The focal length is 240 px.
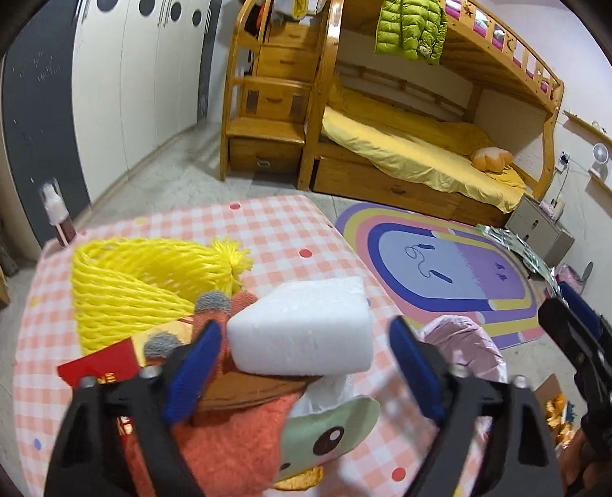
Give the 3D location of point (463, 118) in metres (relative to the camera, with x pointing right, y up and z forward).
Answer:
(1.905, 1.599, 2.175)

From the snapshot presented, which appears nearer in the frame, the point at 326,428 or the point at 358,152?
the point at 326,428

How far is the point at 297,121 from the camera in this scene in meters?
1.375

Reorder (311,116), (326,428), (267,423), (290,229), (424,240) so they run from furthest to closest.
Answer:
(424,240)
(311,116)
(290,229)
(326,428)
(267,423)

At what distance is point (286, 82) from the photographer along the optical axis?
3.989ft

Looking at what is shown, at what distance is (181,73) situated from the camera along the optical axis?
1.352 m

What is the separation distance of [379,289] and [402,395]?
0.129 m

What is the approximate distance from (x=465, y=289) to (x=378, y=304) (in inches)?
37.91

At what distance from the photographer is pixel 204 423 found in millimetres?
78

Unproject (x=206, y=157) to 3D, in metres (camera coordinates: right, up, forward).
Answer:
(-0.681, 0.628, 1.487)

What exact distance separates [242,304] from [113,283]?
0.319 feet

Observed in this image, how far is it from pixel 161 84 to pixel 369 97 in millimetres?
1947

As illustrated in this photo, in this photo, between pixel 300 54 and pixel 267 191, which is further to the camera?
pixel 300 54

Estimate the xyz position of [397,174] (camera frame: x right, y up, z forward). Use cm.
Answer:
(49.2, 40.5, 120.2)

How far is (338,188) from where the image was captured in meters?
1.293

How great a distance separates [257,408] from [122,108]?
151.0 cm

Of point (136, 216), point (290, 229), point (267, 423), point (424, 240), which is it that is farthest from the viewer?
point (424, 240)

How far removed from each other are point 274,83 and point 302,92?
17.9 cm

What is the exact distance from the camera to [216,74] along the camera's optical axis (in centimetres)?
191.8

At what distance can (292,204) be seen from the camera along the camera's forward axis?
36.8 cm

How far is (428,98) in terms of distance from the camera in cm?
208.0

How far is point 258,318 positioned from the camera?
107mm
